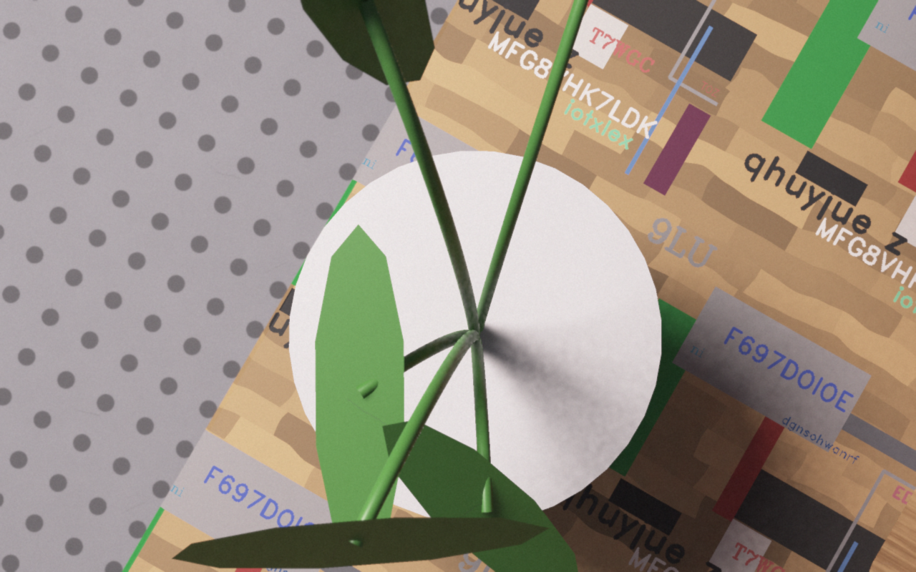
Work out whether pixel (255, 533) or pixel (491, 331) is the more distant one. pixel (491, 331)
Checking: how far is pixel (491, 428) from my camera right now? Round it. about 0.65 metres
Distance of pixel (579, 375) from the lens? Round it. about 0.65 metres
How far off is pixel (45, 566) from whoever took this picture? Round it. about 1.36 metres
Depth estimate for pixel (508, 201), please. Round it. about 0.66 metres
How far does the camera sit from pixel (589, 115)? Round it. about 0.78 metres
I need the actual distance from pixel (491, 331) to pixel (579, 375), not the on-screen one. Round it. about 0.03 metres
